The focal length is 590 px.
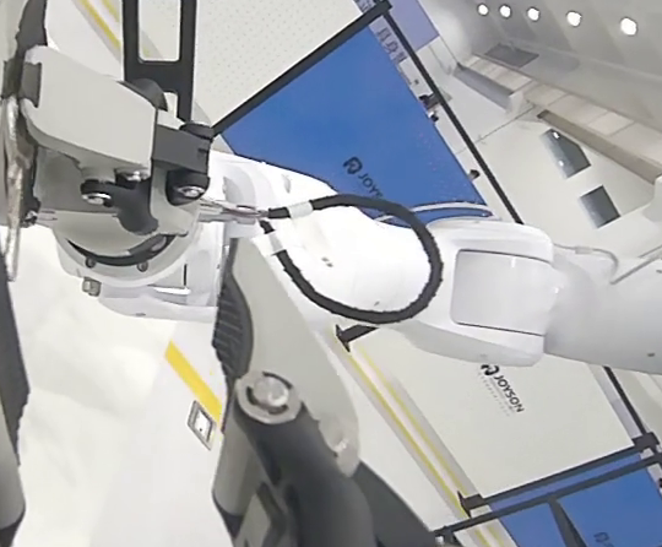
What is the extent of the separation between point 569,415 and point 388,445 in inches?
50.50

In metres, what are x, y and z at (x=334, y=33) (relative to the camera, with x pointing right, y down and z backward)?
(0.023, -1.216, -3.103)

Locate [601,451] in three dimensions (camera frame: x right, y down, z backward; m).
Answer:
(1.759, 1.198, -4.664)

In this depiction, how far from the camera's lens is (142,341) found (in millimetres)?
543

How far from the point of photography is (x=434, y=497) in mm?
4523

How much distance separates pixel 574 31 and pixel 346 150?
4.912m

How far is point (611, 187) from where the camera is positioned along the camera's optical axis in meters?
6.815

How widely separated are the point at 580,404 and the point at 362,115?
2.578 metres

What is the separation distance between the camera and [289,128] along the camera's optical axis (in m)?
3.273

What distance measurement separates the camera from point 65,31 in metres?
2.549

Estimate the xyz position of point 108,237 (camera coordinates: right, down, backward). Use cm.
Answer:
(-9.0, -1.5, -23.2)

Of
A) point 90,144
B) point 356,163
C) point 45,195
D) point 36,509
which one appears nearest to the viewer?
point 90,144

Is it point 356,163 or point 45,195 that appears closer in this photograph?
point 45,195

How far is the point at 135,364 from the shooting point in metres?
0.511

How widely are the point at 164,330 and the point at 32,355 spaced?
0.705ft

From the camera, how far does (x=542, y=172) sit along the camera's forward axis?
22.594ft

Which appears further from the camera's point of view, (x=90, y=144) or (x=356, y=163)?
(x=356, y=163)

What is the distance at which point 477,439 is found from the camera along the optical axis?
4.747 m

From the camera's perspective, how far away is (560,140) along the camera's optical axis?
6.839m

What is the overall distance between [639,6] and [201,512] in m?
6.332

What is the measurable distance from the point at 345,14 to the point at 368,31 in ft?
0.477

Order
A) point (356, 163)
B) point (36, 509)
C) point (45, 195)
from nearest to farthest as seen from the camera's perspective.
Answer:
point (45, 195), point (36, 509), point (356, 163)
